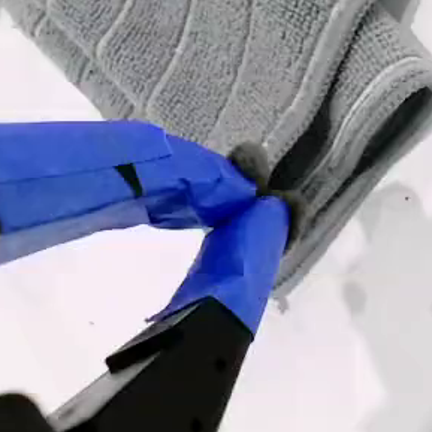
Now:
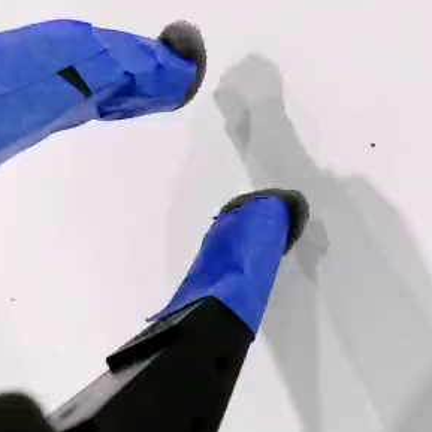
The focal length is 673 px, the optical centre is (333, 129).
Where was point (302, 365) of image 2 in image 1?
[350, 372]
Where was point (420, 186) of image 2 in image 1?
out of view
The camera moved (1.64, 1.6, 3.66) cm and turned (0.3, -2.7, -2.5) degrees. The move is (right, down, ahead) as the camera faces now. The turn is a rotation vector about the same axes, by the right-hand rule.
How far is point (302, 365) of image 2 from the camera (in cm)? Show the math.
Same point in image 1: (350, 372)
Lens distortion: small
Corrected for the turn = (350, 372) rotated by (-0.3, 2.7, 2.5) degrees = (371, 378)
Parallax in x = 371 - 302 = 69 px
Pixels from centre = 371 - 333 = 38 px
Depth = (focal length * move right - pixels from centre * move ahead) / parallax = (673 * 1.64 - 38 * 3.66) / 69 = (1103.72 - 139.08) / 69 = 964.64 / 69 = 14.0 cm
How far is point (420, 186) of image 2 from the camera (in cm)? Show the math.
Same point in image 1: out of view, so can't triangulate
Depth by eye: about 11.9 cm
